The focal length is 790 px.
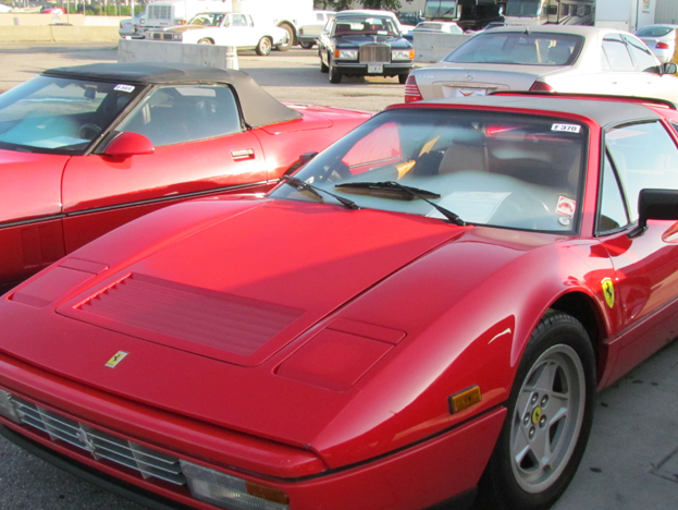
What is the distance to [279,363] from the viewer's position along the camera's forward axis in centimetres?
206

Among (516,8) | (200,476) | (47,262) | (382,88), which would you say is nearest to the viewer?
(200,476)

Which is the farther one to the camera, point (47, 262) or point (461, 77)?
point (461, 77)

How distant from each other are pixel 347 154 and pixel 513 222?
881 mm

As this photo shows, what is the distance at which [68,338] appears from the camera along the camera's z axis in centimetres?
231

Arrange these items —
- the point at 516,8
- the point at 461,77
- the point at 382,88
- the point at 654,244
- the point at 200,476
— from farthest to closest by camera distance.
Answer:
1. the point at 516,8
2. the point at 382,88
3. the point at 461,77
4. the point at 654,244
5. the point at 200,476

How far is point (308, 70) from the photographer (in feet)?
71.8

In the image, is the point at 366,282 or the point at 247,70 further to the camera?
the point at 247,70

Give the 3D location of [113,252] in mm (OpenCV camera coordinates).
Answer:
(-790, -9, 2828)

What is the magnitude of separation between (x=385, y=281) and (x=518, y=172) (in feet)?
3.10

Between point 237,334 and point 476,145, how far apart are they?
144 centimetres

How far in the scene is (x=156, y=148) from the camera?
15.6ft

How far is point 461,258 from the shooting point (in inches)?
97.8

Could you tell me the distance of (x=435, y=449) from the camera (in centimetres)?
198

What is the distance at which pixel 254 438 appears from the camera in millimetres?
1884

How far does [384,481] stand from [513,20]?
102 ft

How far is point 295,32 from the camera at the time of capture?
107 ft

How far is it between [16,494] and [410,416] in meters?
1.45

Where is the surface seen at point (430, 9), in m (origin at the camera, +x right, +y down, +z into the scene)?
(4.11, -11.02, 35.83)

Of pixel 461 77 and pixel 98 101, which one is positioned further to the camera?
pixel 461 77

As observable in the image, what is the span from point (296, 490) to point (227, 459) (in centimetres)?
18

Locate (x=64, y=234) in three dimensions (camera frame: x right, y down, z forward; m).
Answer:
(-1.43, -0.10, 4.21)

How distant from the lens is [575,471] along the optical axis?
2.61 meters
